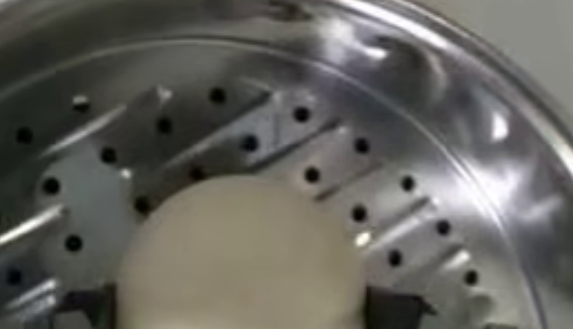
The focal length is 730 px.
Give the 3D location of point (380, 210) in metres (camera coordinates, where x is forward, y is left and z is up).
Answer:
(0.298, -0.037, -0.018)

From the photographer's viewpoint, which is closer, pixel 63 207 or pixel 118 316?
pixel 118 316

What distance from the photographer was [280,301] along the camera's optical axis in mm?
221

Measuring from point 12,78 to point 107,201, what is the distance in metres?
0.059

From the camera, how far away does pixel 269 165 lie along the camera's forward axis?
0.289 metres

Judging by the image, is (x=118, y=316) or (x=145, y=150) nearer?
(x=118, y=316)

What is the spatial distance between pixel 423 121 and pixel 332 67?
41 mm

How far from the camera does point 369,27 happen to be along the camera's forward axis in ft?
0.823

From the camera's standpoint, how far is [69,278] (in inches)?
10.51

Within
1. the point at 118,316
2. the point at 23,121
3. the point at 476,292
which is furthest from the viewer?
the point at 476,292

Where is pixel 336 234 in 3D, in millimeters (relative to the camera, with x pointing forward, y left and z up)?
(239, -15, -22)

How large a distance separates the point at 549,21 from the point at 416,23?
0.987 ft

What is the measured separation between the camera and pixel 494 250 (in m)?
0.297

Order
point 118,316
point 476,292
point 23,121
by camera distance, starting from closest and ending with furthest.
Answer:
point 118,316 → point 23,121 → point 476,292

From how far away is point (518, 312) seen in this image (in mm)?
298

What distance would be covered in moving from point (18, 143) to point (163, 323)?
0.097 m

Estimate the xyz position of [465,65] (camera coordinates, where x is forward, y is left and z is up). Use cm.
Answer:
(24.1, -5.7, 3.2)

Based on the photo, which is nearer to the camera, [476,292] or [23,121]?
[23,121]

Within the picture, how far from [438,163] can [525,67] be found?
0.233m

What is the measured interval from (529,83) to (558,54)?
286 millimetres

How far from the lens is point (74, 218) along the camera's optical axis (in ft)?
0.881

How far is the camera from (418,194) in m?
0.300

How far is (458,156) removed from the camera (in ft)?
0.954
